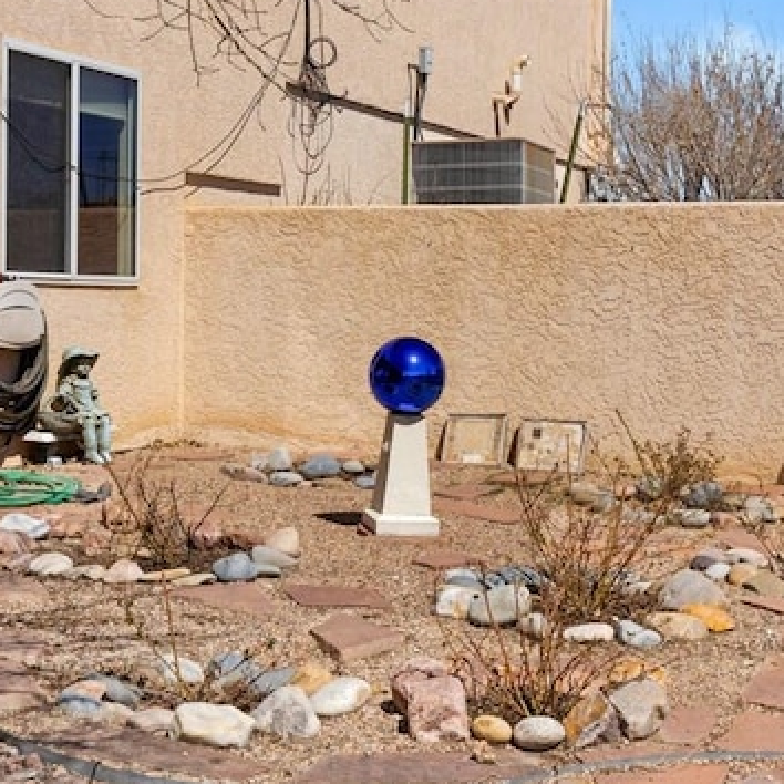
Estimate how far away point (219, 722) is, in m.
3.828
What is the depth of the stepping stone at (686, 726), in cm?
398.3
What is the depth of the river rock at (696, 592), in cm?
538.7
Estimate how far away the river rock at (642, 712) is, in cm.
394.7
